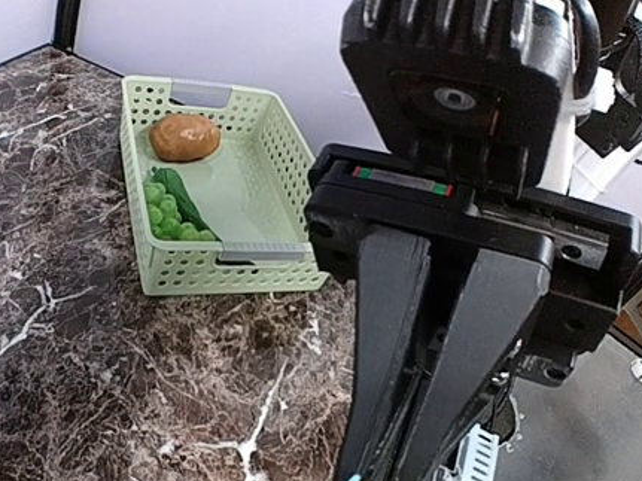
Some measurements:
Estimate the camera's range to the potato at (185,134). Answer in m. 0.587 m
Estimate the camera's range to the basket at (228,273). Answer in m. 0.476 m
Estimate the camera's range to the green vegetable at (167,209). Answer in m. 0.485 m
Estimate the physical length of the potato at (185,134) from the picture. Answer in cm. 8.6 cm
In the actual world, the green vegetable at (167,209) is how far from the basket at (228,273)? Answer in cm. 8.8 cm
